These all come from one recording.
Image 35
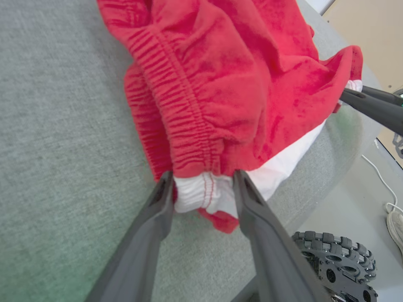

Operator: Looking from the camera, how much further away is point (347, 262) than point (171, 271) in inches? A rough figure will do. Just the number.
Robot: 8
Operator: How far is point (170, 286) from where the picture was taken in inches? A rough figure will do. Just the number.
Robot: 4
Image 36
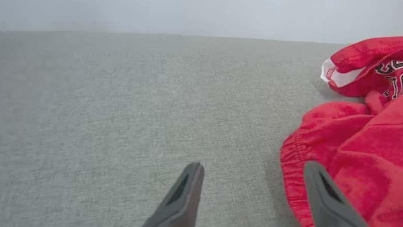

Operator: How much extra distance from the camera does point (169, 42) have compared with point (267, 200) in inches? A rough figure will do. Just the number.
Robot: 7
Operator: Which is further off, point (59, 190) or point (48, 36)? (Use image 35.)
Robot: point (48, 36)
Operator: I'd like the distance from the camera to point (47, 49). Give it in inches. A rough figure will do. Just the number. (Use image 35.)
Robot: 4
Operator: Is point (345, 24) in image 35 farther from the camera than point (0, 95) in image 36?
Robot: Yes.
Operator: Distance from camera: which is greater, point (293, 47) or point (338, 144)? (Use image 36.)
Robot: point (293, 47)
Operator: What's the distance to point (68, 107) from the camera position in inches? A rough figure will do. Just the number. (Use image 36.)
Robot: 9
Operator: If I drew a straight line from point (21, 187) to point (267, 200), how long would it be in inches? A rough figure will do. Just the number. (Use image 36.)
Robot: 6
